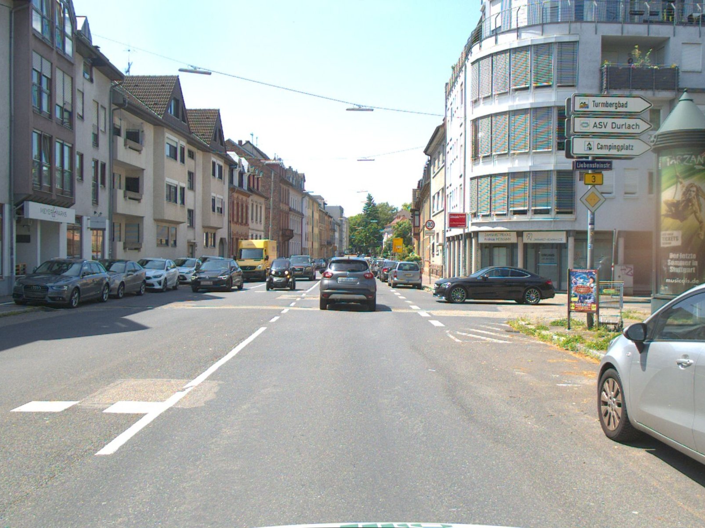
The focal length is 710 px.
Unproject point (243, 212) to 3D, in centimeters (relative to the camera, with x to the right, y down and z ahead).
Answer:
(-1113, -505, 7314)

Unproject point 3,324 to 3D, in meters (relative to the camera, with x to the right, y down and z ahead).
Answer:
(-7.72, 1.28, 15.82)

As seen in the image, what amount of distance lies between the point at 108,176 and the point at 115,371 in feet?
102

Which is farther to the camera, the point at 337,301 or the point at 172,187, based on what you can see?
the point at 172,187

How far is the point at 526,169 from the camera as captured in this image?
108 feet

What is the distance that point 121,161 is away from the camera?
39.7m

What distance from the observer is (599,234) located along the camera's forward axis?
33.0 metres

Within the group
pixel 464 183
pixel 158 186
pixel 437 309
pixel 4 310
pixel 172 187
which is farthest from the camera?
pixel 172 187

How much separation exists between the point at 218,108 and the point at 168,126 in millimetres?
13967

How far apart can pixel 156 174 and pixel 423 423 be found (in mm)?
41791

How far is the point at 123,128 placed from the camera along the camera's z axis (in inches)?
1700

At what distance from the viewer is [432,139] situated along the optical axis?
175 feet

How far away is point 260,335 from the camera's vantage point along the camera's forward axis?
14.0 metres

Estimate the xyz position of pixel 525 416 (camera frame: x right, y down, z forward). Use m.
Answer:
(1.74, 1.46, 7.11)

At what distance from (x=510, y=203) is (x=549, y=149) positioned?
295 centimetres

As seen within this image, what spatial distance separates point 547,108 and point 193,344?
24.7 meters

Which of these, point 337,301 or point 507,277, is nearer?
point 337,301

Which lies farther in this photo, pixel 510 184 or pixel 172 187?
pixel 172 187

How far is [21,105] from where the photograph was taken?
26540 millimetres

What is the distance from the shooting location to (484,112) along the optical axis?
34.5m

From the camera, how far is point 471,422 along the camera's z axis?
6.76 m

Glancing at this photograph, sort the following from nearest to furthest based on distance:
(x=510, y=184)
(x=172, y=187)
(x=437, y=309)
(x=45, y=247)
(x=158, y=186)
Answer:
(x=437, y=309), (x=45, y=247), (x=510, y=184), (x=158, y=186), (x=172, y=187)

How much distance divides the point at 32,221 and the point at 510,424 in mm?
26365
